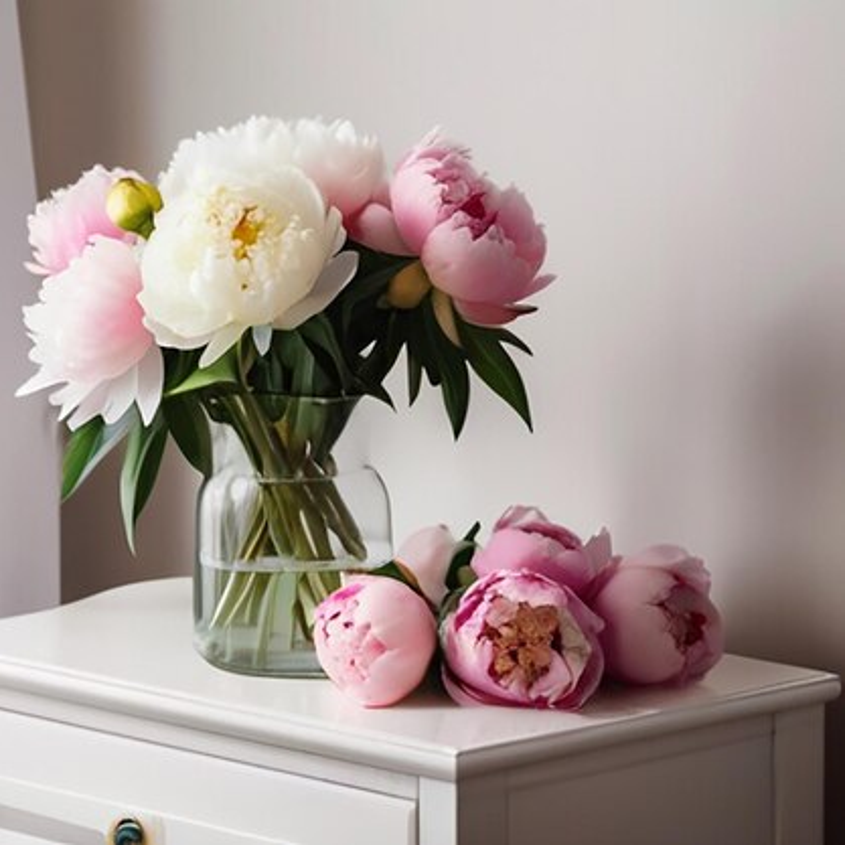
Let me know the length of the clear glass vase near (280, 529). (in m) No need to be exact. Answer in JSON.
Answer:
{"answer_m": 0.2}
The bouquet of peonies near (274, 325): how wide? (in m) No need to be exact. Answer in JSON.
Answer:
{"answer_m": 0.3}
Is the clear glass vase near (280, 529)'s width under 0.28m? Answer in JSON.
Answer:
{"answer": true}
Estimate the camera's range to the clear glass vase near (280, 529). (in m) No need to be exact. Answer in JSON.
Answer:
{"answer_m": 1.8}
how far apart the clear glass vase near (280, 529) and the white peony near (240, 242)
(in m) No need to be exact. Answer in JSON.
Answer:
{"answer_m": 0.2}
